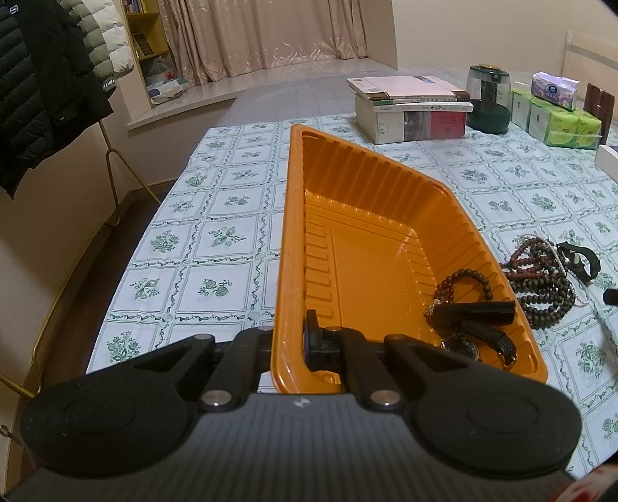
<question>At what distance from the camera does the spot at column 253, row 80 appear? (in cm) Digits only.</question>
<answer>145.3</answer>
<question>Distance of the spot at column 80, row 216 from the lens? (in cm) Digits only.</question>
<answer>112.3</answer>
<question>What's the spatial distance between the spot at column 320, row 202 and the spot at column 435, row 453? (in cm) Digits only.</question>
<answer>28.6</answer>
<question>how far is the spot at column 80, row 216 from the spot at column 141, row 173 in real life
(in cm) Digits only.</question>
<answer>51.1</answer>
